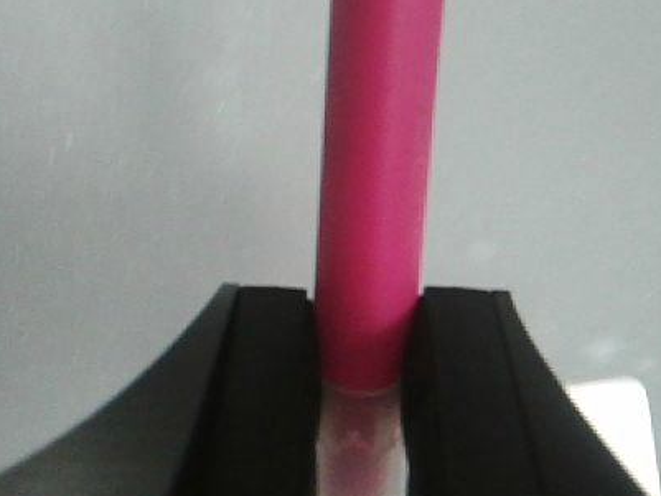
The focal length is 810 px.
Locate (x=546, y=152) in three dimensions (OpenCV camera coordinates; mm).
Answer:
(50, -22, 183)

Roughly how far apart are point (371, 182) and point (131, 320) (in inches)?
3.48

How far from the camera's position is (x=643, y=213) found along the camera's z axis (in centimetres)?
18.8

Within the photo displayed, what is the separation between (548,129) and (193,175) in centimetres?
8.1

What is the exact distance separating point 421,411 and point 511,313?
2.0cm

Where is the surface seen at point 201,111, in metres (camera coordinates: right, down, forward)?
(-0.027, -0.029, 0.171)

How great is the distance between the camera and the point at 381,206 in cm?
10.1

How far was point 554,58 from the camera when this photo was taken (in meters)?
0.182

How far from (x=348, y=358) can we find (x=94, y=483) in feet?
0.140

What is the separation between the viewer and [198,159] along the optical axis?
0.563 feet

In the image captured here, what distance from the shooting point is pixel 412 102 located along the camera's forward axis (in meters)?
0.097

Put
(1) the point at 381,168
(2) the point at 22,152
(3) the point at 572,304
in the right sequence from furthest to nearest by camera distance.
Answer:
1. (3) the point at 572,304
2. (2) the point at 22,152
3. (1) the point at 381,168

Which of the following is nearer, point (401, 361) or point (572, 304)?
point (401, 361)

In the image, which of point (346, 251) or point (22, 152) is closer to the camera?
point (346, 251)

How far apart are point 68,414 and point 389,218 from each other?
10.0 centimetres

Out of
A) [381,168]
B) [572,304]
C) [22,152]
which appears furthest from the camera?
[572,304]

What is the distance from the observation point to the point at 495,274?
0.184 m

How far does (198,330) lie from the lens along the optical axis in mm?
103

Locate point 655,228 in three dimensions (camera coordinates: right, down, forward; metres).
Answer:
(0.076, -0.005, 0.188)

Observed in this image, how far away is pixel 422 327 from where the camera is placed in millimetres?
106

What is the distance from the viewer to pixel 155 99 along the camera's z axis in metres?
0.169

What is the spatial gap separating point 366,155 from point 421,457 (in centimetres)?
3.6

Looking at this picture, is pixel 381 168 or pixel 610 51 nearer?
pixel 381 168
